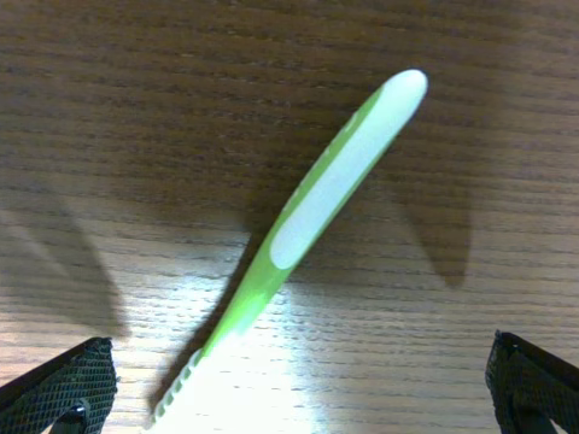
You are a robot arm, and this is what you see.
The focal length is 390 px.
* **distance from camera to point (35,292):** 10 cm
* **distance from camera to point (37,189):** 9 cm
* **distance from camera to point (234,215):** 10 cm
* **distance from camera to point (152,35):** 8 cm
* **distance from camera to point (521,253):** 11 cm
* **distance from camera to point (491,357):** 9 cm
